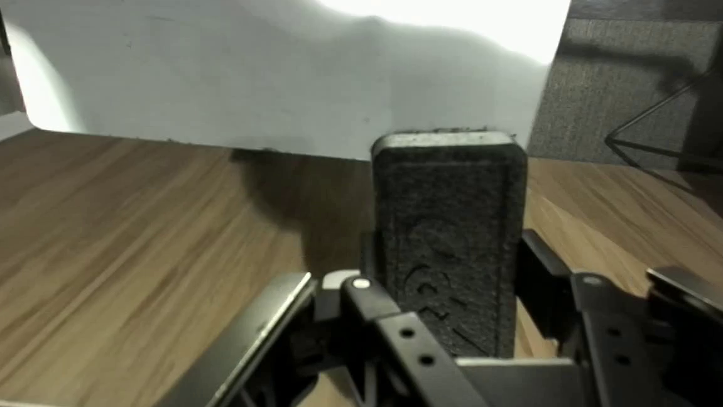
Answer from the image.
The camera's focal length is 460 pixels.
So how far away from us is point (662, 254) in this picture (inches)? 28.6 inches
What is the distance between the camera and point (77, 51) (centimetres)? 26.1 centimetres
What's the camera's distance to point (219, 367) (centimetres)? 9.1 centimetres
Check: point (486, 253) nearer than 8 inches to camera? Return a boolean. True
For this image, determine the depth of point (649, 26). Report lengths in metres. 1.013 metres
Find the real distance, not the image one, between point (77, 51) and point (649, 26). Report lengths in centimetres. 113.6 centimetres
